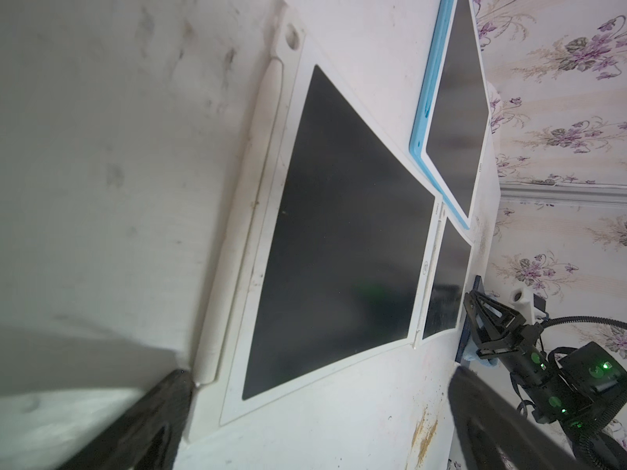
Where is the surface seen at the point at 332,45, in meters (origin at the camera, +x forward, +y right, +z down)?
(0.130, 0.009, -0.089)

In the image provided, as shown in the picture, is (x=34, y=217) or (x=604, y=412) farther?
(x=604, y=412)

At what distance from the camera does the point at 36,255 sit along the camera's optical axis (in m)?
0.066

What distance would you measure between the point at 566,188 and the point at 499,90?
410mm

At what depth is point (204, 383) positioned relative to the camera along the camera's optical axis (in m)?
0.105

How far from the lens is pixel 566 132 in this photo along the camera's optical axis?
524 millimetres

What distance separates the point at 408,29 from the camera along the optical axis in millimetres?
185

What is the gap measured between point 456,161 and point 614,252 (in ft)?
2.145

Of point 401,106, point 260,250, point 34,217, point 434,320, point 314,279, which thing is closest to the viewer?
point 34,217

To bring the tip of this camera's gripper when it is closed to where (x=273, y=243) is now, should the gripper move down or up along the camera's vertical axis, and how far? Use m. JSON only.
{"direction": "up", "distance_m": 0.046}

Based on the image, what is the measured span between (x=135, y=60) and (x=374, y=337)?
213mm

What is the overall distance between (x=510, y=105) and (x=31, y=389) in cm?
68.7

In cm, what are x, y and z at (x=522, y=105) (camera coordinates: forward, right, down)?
(49.4, 40.4, -23.4)

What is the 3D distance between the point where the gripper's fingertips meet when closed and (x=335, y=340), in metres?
0.078

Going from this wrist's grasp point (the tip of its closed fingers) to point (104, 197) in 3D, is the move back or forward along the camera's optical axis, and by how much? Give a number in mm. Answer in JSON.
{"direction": "back", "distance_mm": 22}

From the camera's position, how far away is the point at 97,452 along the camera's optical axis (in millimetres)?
63

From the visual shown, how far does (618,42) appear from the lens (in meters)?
0.346

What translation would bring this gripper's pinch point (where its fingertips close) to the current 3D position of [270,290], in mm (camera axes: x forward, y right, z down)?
(27, -23, -25)

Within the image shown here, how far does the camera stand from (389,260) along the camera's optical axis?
215 millimetres

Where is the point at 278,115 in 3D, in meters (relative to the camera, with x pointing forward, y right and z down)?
(0.112, -0.015, -0.048)

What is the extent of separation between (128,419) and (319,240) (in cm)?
9.9

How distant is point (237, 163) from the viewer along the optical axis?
0.101 metres

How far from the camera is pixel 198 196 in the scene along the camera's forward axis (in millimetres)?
93

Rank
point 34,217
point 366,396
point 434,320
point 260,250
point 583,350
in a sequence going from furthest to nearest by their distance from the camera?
point 583,350 → point 434,320 → point 366,396 → point 260,250 → point 34,217

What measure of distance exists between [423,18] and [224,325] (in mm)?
246

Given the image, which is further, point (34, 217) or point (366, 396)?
point (366, 396)

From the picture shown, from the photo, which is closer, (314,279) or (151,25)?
(151,25)
